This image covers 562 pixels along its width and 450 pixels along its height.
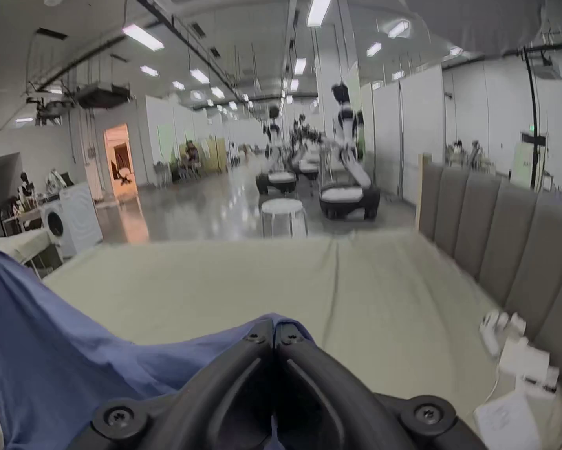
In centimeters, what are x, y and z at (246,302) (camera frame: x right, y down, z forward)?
(-9.6, 21.9, 60.0)

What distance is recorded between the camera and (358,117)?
7.199ft

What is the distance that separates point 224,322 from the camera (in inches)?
20.66

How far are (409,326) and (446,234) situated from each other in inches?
20.41

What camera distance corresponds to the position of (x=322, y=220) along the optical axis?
8.704 ft

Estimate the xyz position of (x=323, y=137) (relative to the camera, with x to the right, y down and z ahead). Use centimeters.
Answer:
(45.0, -91.9, 221.6)

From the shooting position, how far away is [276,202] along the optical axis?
5.539 feet

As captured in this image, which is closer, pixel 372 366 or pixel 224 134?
pixel 372 366

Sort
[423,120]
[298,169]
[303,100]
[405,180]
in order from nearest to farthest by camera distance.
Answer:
1. [423,120]
2. [405,180]
3. [298,169]
4. [303,100]

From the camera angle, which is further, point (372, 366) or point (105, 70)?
point (105, 70)

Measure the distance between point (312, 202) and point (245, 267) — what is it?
2.703 metres

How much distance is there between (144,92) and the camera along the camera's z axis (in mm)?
6710

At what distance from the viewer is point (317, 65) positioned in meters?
5.105

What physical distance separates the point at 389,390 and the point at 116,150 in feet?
29.593

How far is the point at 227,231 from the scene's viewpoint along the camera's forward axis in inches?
101.83

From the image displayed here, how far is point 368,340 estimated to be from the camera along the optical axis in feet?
1.427

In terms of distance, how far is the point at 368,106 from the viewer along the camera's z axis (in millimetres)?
3831

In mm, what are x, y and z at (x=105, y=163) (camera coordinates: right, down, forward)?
(-6229, -2241, 6169)

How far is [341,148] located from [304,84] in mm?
6641

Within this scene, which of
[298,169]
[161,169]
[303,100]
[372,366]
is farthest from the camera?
[303,100]

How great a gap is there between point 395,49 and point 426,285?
10.398 metres

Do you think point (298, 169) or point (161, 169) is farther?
point (161, 169)

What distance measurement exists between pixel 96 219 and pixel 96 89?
4.841m
